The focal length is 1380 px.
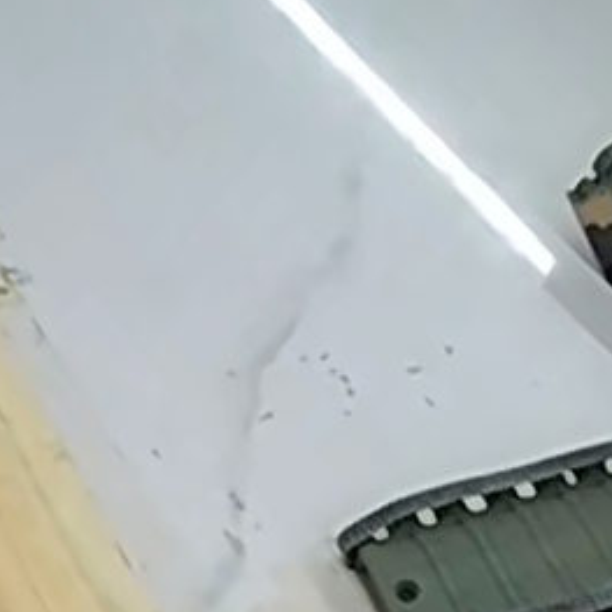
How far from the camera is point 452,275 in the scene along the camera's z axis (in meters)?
0.415

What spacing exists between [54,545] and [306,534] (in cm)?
6.3

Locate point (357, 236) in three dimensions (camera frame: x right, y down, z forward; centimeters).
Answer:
(1.6, -2.1, 42.7)

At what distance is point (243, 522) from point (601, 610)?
0.090 m

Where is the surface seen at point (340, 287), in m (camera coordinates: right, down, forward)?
(0.010, -0.005, 0.409)

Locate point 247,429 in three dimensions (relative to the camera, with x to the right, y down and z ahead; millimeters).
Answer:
(-16, 33, 368)

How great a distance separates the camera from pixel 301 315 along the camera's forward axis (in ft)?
1.314

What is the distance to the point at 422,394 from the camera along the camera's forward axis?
0.381 metres

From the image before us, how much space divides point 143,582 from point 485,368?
12.0cm

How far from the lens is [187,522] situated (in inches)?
13.49

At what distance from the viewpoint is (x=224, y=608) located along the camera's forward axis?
326 mm

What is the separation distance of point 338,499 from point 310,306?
71 mm

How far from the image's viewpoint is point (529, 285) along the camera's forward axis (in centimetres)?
41.6

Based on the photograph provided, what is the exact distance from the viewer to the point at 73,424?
36.2 centimetres

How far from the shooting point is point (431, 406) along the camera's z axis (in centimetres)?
37.9

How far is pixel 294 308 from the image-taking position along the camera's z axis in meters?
0.402
